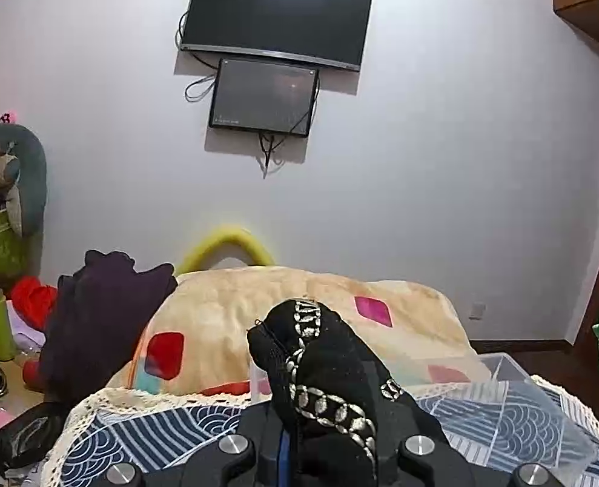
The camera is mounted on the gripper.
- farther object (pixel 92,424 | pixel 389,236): pixel 389,236
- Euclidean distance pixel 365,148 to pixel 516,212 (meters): 0.9
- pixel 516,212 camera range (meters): 1.7
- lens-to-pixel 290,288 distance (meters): 0.8
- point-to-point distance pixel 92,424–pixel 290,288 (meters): 0.6
